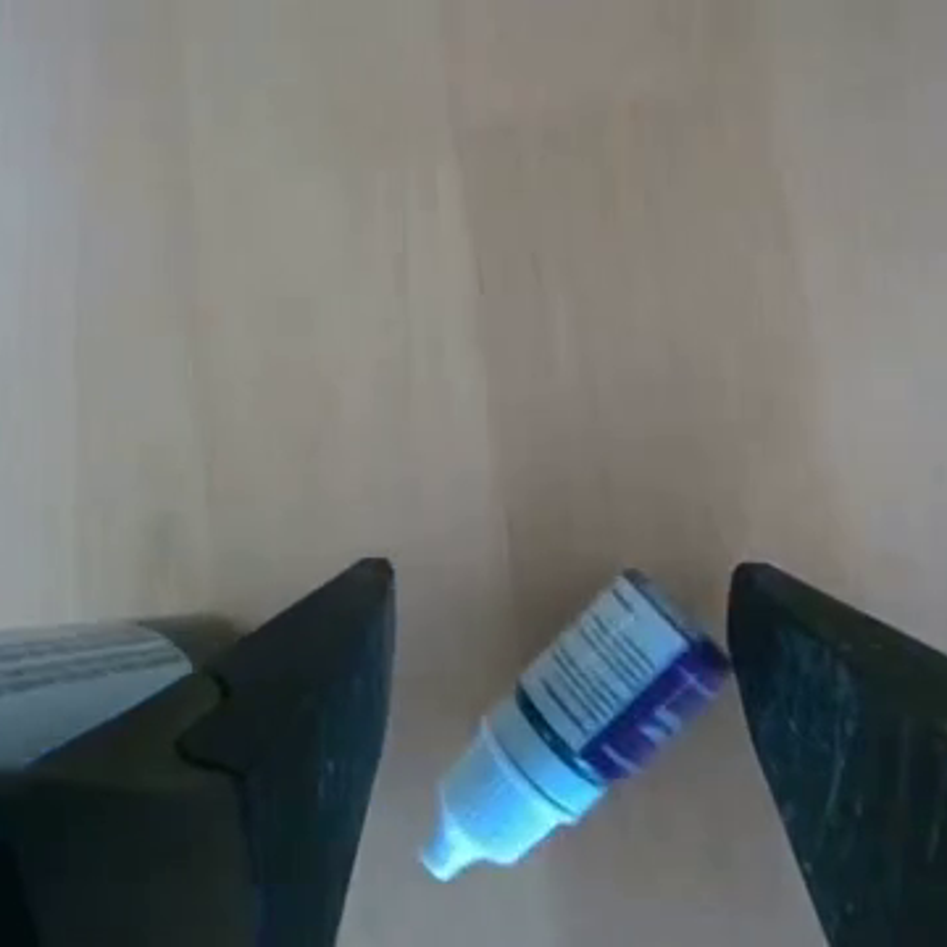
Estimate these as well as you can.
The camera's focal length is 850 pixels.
sideways and up-down end effector shift to the white pointed cap @ (x=498, y=798) (mm; positive means right and down)	[-9, 15]
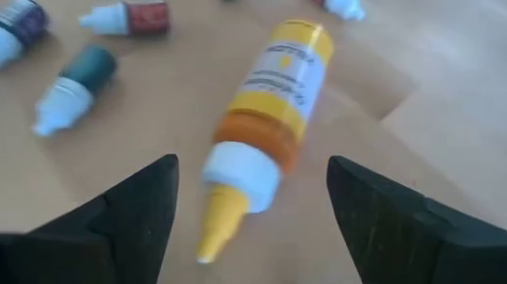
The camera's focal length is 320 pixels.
sideways and up-down end effector shift to the yellow bottle @ (x=278, y=92) (mm; positive means right and down)	[11, -20]
